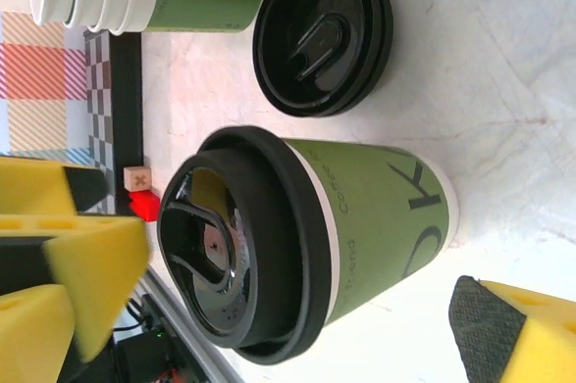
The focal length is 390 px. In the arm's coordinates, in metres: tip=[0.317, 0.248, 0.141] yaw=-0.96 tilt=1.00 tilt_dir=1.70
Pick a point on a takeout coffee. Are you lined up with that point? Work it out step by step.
Takeout coffee: pixel (321, 246)
Going straight down, the gripper lands at: (505, 224)
Offset right in the image ≈ -0.008 m
Offset up in the image ≈ 0.007 m (measured parallel to the ground, though from here the point appears below the landing spot)
Image right, in the arm's axes = (cos(yaw), sin(yaw)) = (cos(-0.96), sin(-0.96)) = (0.574, -0.819)
Image up, in the arm's axes = (-sin(yaw), cos(yaw)) = (0.819, 0.574)
Move = offset right * image right + offset up * image up = -0.008 * (0.574, -0.819) + 0.007 * (0.819, 0.574) = (0.001, 0.011) m
New position = tip + move = (0.317, 0.248) + (0.001, 0.011) = (0.318, 0.259) m
Distance to move = sqrt(0.001^2 + 0.011^2) = 0.011 m
Lined up (within 0.02 m)? 0.011 < 0.02, so yes
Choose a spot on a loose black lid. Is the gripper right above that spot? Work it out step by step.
Loose black lid: pixel (323, 33)
Going straight down, the gripper lands at: (505, 224)
Offset right in the image ≈ -0.094 m
Offset up in the image ≈ 0.101 m
Image right, in the arm's axes = (cos(yaw), sin(yaw)) = (cos(-0.96), sin(-0.96)) = (0.574, -0.819)
Image up, in the arm's axes = (-sin(yaw), cos(yaw)) = (0.819, 0.574)
Move = offset right * image right + offset up * image up = -0.094 * (0.574, -0.819) + 0.101 * (0.819, 0.574) = (0.029, 0.135) m
New position = tip + move = (0.317, 0.248) + (0.029, 0.135) = (0.346, 0.383) m
Distance to move = sqrt(0.029^2 + 0.135^2) = 0.138 m
Lined up (within 0.02 m)? 0.138 >= 0.02, so no
